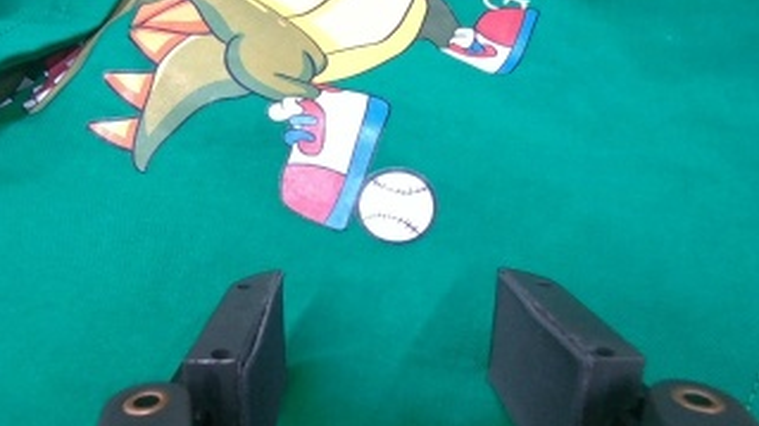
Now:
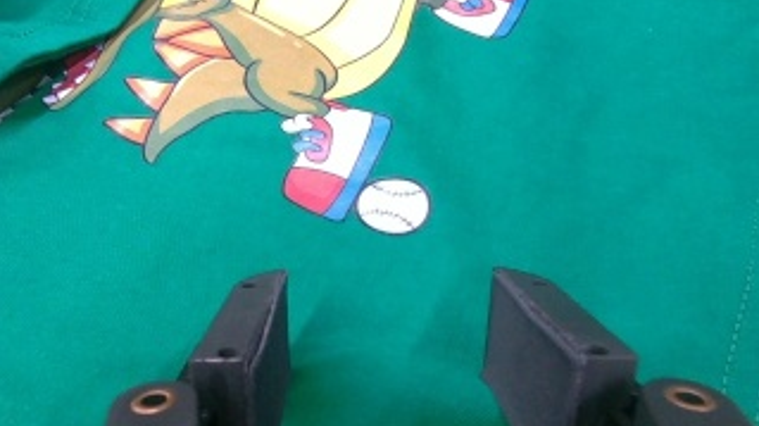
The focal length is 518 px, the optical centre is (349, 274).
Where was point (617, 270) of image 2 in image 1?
[705, 353]
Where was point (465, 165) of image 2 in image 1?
[537, 227]
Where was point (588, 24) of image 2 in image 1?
[668, 62]
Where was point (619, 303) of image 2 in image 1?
hidden
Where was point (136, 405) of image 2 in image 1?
on the gripper
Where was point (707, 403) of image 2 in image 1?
on the gripper
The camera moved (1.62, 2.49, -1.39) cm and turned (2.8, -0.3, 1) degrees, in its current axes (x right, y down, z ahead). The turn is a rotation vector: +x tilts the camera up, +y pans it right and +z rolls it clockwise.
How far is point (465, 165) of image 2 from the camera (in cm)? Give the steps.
Same point in image 1: (537, 227)
Lens distortion: small
Corrected for the turn = (537, 227) rotated by (-2.8, 0.3, -1) degrees = (539, 249)
Shift in y = 249 - 165 = 84 px
Pixels from centre = 249 - 274 = -25 px
Depth = (focal length * move down - pixels from centre * move ahead) / shift = (518 * 2.49 - (-25) * (-1.39)) / 84 = (1289.82 - 34.75) / 84 = 1255.07 / 84 = 14.9 cm
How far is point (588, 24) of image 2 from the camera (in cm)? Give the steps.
Same point in image 1: (668, 62)
Lens distortion: small
Corrected for the turn = (668, 62) rotated by (-2.8, 0.3, -1) degrees = (662, 85)
Shift in x = 662 - 588 = 74 px
Pixels from centre = 662 - 349 = 313 px
Depth = (focal length * move right - pixels from centre * move ahead) / shift = (518 * 1.62 - 313 * (-1.39)) / 74 = (839.16 - (-435.07)) / 74 = 1274.23 / 74 = 17.2 cm
